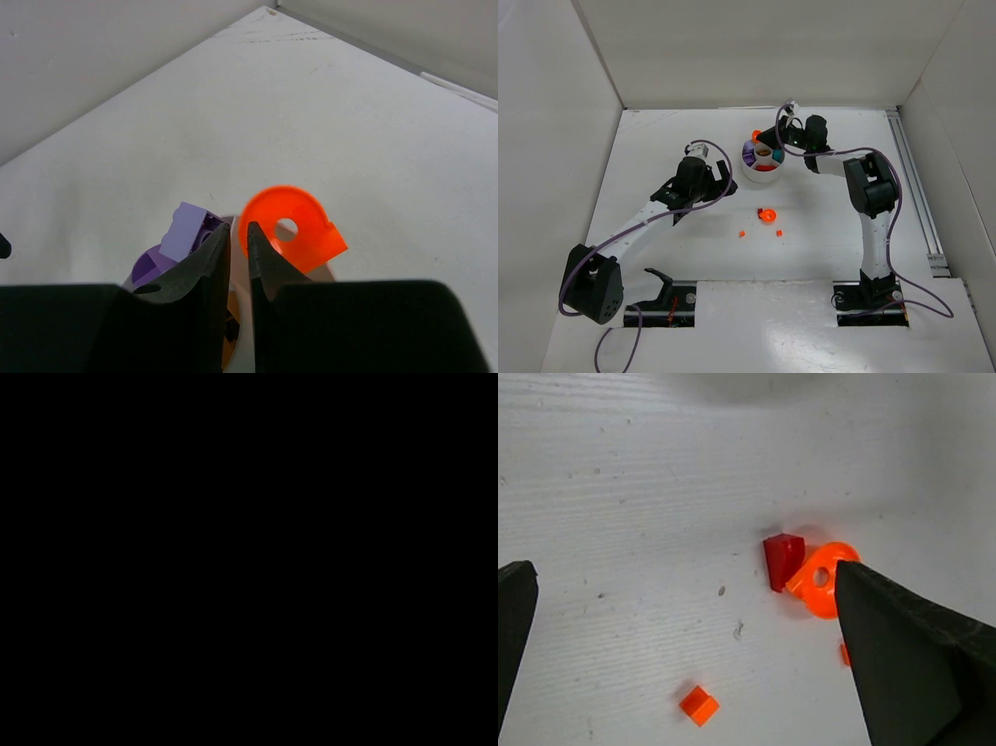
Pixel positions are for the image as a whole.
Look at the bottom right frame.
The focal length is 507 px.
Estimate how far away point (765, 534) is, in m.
0.299
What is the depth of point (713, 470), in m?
0.279
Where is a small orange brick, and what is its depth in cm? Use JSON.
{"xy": [698, 705], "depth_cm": 27.6}
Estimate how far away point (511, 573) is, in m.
0.136
